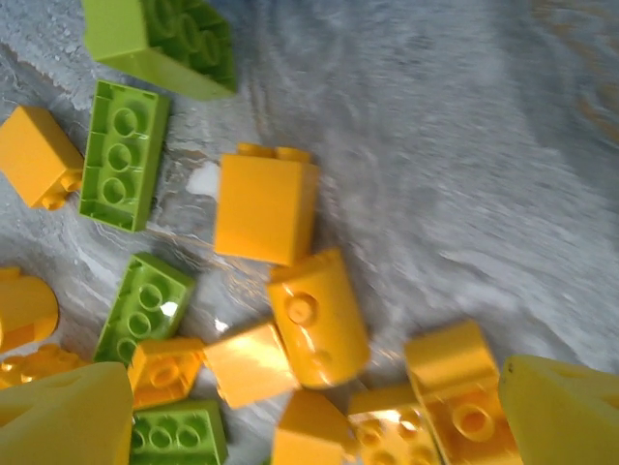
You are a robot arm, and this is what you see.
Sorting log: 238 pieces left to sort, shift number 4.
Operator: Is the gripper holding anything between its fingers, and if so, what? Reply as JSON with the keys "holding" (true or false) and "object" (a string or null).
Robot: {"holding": false, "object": null}
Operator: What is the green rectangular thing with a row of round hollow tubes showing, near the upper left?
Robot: an upside-down toy building brick
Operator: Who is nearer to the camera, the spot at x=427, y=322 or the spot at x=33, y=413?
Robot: The spot at x=33, y=413
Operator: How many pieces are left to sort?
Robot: 238 pieces
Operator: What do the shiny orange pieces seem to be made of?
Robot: plastic
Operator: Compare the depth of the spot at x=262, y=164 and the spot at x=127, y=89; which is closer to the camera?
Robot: The spot at x=262, y=164
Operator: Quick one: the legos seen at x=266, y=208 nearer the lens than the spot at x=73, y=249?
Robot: Yes
